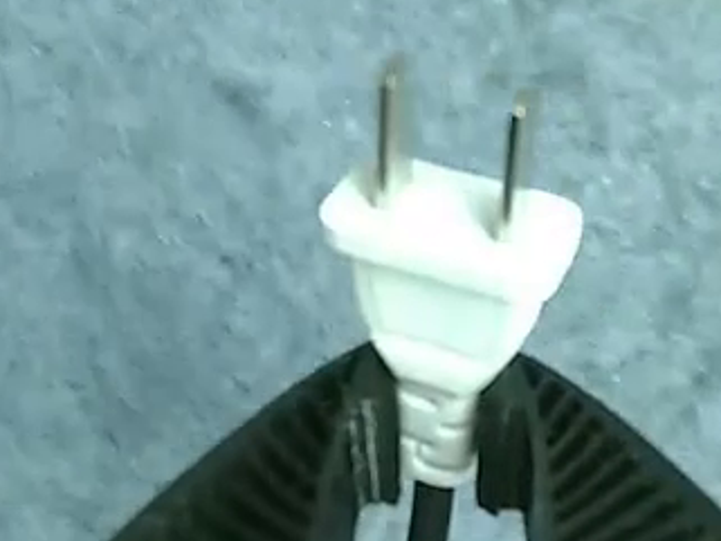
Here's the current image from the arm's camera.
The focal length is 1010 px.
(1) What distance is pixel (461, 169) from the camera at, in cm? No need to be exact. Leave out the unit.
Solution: 18
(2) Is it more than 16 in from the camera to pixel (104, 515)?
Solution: No
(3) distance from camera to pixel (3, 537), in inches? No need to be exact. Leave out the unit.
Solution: 9
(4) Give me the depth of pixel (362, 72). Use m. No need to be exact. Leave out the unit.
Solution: 0.17
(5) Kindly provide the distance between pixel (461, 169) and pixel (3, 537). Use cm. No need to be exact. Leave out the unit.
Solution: 12
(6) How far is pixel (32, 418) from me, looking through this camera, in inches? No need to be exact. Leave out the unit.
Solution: 8
